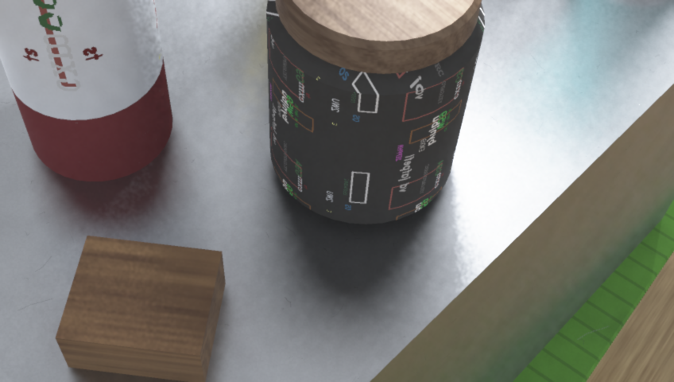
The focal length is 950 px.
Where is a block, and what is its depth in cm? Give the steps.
Location: (143, 309)
Edge pixels: (66, 299), (218, 318)
Span in the image = sqrt((218 - 66)**2 + (318 - 299)**2) = 153 px
Real span ~ 5.4 cm
Depth = focal length * real span / span in the image = 950 * 5.4 / 153 = 33.5 cm
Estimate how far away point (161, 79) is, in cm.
37.6
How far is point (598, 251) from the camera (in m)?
0.583
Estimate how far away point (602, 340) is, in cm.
67.7
